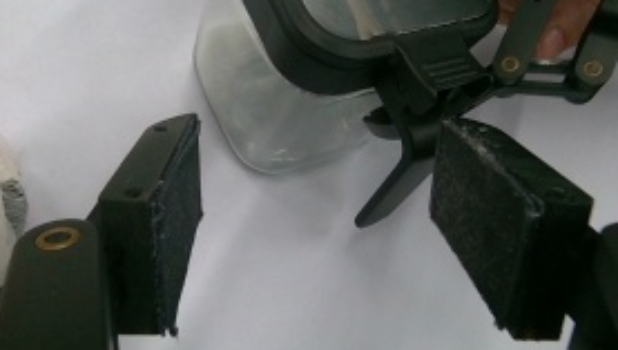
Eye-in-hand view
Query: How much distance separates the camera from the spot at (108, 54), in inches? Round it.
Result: 8 in
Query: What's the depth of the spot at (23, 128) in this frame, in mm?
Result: 174 mm
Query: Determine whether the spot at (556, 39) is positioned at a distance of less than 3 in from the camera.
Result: No
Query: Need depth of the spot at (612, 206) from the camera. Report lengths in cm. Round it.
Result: 26 cm
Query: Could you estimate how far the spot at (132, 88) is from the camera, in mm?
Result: 195 mm
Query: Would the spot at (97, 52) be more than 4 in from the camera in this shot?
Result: Yes
